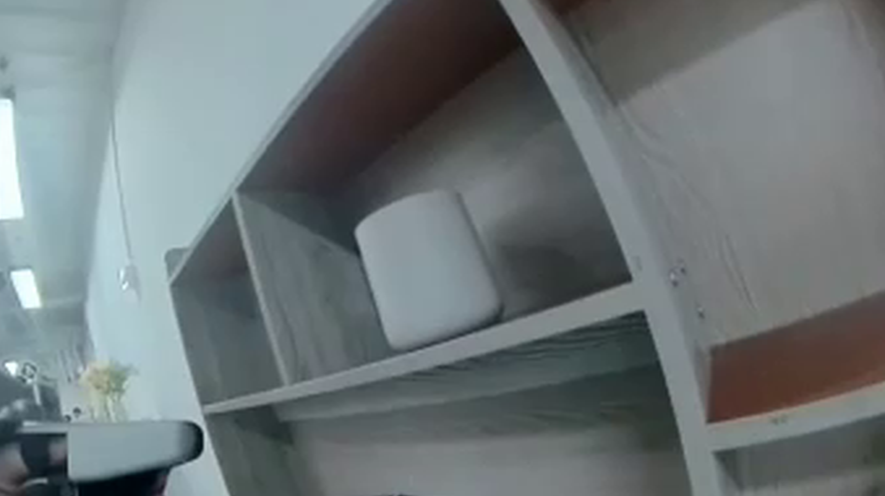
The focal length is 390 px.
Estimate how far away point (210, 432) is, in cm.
57.5
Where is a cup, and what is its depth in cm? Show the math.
Position in the image: (426, 262)
Endpoints: (371, 286), (482, 249)
Size in pixels = √((482 - 371)² + (286 - 249)²) = 117 px
Actual size ≈ 7.9 cm
Distance = focal length × actual size / size in pixels = 390 × 7.9 / 117 = 26.3 cm
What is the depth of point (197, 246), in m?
0.485
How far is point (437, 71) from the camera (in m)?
0.294
